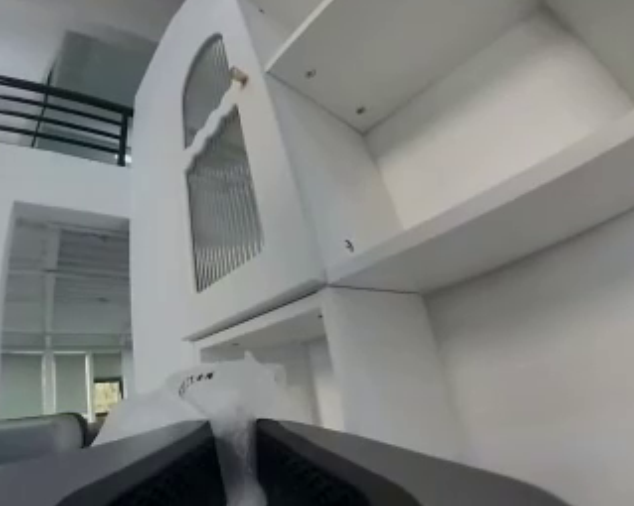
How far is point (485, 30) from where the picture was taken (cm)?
~39.4 cm
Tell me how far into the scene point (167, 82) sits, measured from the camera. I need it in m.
~1.543 m
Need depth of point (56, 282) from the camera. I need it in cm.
~238.8 cm
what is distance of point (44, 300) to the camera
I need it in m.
~2.642 m
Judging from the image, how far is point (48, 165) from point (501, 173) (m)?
~2.275 m
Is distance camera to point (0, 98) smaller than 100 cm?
no
